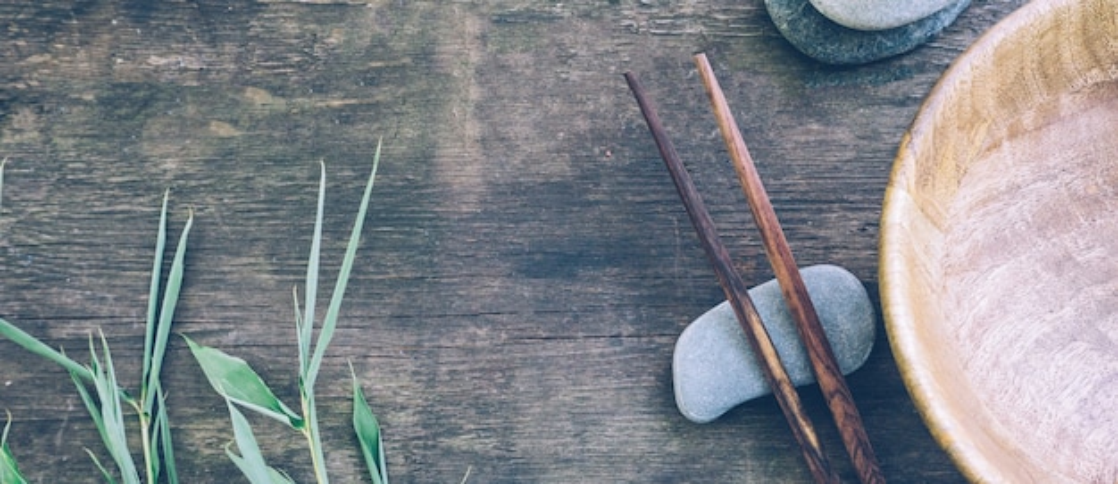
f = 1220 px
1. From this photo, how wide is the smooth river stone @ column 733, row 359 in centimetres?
3.6
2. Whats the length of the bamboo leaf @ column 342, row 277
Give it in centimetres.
8.1
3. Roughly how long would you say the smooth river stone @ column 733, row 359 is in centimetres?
7.3
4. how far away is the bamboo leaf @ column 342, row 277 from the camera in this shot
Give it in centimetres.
39.8
